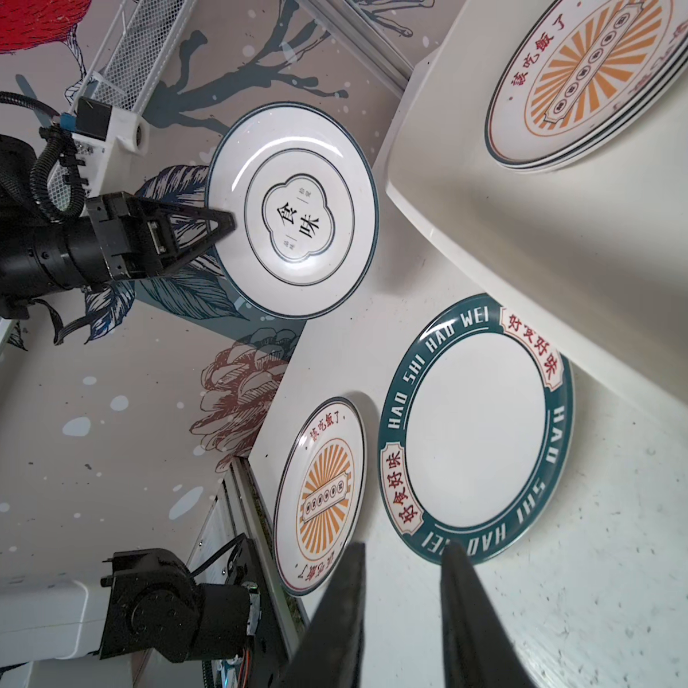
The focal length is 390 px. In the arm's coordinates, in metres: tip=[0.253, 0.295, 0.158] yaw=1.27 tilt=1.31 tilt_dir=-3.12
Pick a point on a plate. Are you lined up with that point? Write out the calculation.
Plate: pixel (475, 433)
Going straight down, the gripper lands at: (653, 607)
Error right in the image ≈ -0.076 m
Error up in the image ≈ 0.103 m
Image right, in the arm's axes = (cos(yaw), sin(yaw)) = (cos(1.27), sin(1.27)) = (0.296, 0.955)
Image up, in the arm's axes = (-sin(yaw), cos(yaw)) = (-0.955, 0.296)
Move = error right × image right + error up × image up = -0.076 × (0.296, 0.955) + 0.103 × (-0.955, 0.296) = (-0.121, -0.042) m
New position = tip + move = (0.253, 0.295) + (-0.121, -0.042) = (0.132, 0.253) m
Length of the move = √((-0.121)² + (-0.042)²) = 0.128 m
Lined up (within 0.02 m)? 0.128 ≥ 0.02, so no
